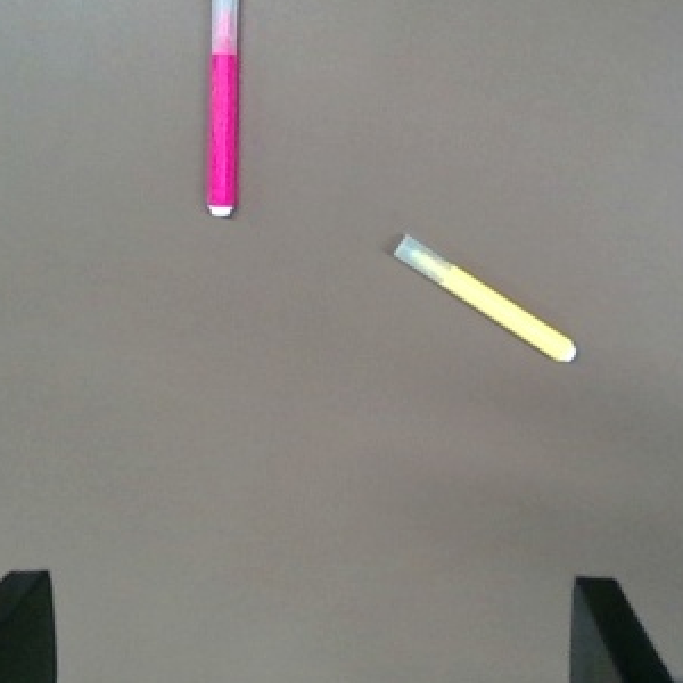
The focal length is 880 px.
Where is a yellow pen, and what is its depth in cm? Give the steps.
Location: (413, 253)
Edge pixels: (400, 245), (574, 357)
Size in pixels = √((574 - 400)² + (357 - 245)²) = 207 px
Physical size ≈ 13.3 cm
Depth = focal length · physical size / size in pixels = 880 · 13.3 / 207 = 56.5 cm
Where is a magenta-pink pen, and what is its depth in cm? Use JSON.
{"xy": [226, 3], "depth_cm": 52.7}
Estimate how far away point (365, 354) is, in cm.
56.8
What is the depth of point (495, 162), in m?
0.55
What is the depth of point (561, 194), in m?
0.55
